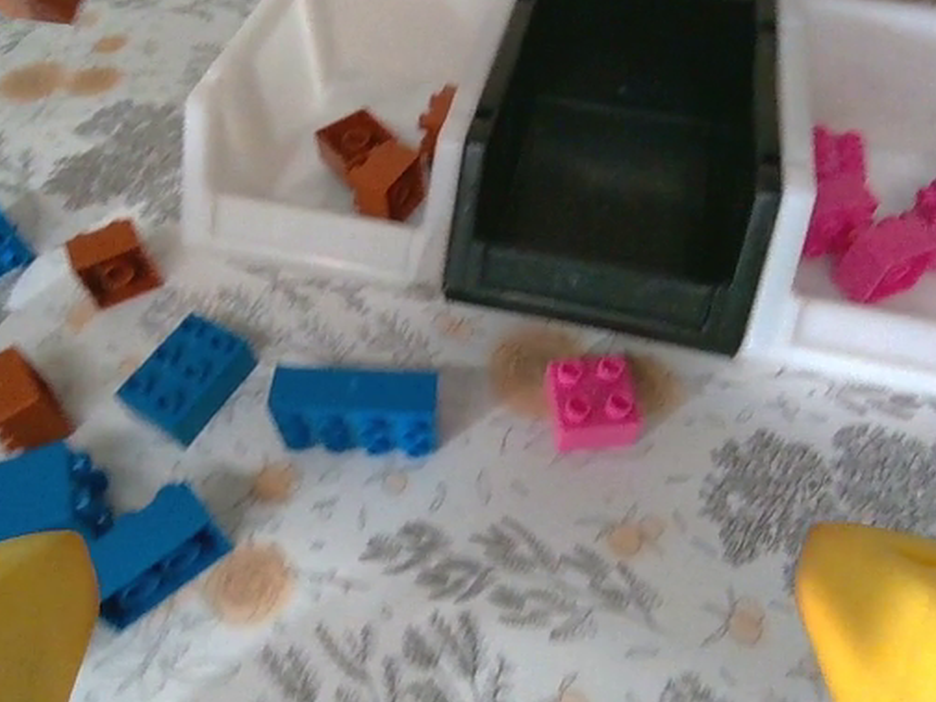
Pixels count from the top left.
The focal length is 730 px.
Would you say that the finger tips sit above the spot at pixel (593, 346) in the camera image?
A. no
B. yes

A.

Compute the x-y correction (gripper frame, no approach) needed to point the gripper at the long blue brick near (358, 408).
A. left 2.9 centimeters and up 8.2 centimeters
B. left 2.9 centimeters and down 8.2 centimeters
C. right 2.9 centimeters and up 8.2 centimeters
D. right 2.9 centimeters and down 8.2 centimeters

B.

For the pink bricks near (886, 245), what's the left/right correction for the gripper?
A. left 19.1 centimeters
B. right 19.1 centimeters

B.

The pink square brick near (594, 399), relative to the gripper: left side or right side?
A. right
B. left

A.

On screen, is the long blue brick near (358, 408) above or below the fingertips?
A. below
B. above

B.

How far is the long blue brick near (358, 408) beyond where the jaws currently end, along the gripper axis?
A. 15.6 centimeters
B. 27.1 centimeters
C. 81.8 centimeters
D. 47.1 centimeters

A.

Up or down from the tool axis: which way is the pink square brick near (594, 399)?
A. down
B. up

A.

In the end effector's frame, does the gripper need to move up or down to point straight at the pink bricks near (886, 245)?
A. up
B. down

B.

